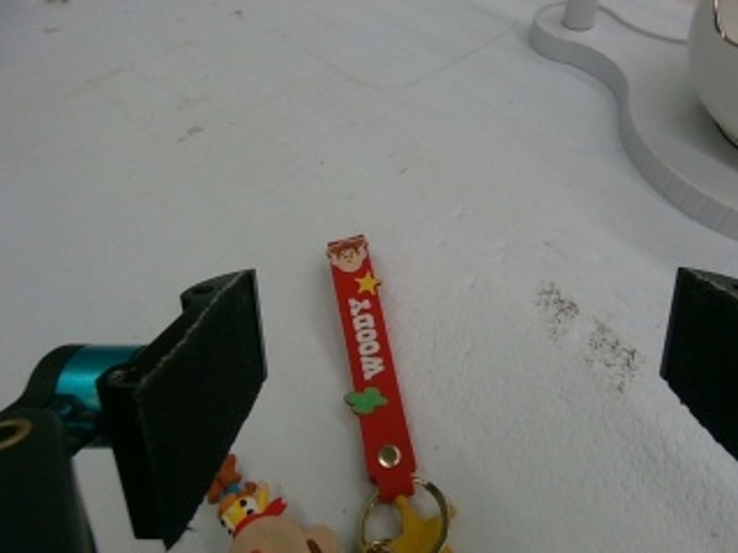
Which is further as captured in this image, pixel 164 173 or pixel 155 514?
pixel 164 173

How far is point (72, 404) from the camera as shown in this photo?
0.07 meters

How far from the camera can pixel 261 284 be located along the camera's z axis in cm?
22.4

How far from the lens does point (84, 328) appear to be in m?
0.22

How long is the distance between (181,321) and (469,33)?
0.33m

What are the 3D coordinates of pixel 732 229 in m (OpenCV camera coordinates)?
(0.167, -0.022, 0.216)

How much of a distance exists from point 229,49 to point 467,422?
301 millimetres

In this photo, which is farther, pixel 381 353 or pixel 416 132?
pixel 416 132

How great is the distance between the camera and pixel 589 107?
285mm

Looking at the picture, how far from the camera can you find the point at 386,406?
0.584 feet

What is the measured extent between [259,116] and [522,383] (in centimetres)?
21.6

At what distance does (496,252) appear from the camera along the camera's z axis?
0.22 m

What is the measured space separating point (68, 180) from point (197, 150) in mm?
67

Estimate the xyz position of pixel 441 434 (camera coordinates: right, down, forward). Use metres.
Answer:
(0.026, 0.056, 0.177)

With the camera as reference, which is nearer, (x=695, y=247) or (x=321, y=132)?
(x=695, y=247)

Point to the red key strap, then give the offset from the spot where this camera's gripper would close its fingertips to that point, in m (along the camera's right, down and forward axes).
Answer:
(370, 355), offset (-0.017, 0.023, 0.078)

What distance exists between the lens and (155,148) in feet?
0.95

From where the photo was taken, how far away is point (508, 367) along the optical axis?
0.622 feet
